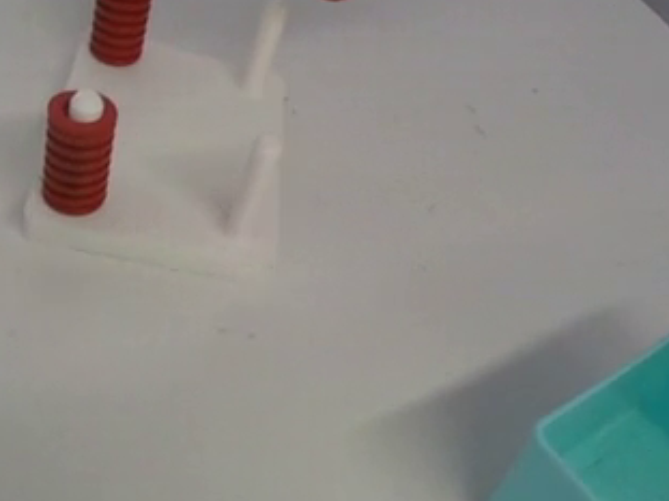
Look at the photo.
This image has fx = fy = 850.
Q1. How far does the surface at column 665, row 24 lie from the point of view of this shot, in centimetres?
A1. Its depth is about 77.9 cm.

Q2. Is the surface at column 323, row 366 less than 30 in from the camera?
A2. yes

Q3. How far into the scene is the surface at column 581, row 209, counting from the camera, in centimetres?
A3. Roughly 54.5 cm from the viewpoint.

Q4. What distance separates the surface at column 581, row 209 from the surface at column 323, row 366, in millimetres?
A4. Around 237 mm.

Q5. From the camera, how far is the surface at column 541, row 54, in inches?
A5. 26.2 in.

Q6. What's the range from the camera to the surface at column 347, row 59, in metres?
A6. 0.574 m from the camera.

